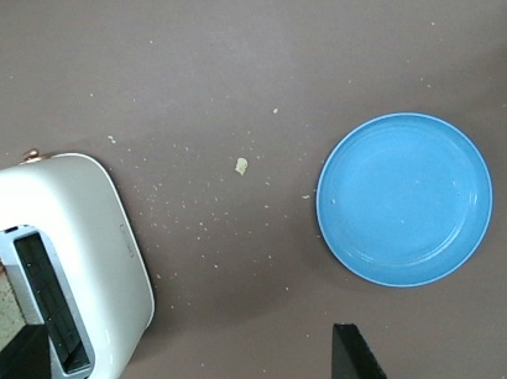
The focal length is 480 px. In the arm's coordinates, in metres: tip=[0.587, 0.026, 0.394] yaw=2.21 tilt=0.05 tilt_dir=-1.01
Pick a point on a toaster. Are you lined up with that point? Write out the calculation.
Toaster: at (71, 247)
Going straight down, the gripper lands at: (230, 177)
Gap right in the image ≈ -0.134 m
Gap up in the image ≈ -0.038 m
Image right, in the arm's axes = (cos(yaw), sin(yaw)) = (cos(2.21), sin(2.21)) = (-0.597, 0.803)
Image up, in the arm's axes = (-sin(yaw), cos(yaw)) = (-0.803, -0.597)
Move = gap right * image right + gap up * image up = -0.134 * (-0.597, 0.803) + (-0.038) * (-0.803, -0.597) = (0.111, -0.085) m
New position = tip + move = (0.587, 0.026) + (0.111, -0.085) = (0.698, -0.059) m
Distance to move = sqrt(0.111^2 + (-0.085)^2) = 0.140 m
Lined up (within 0.02 m)? 0.140 >= 0.02, so no
